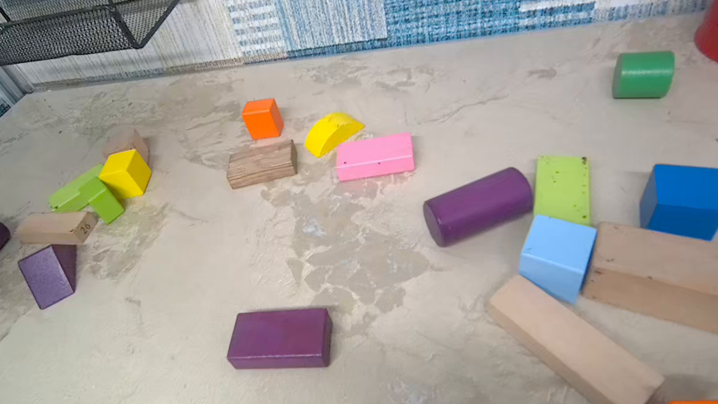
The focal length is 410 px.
Ignoring horizontal offset, is the purple cylinder down or up from the purple bar in the frame?

Up.

The purple bar: which way does the purple cylinder have to move to get there, right or left?

Left.

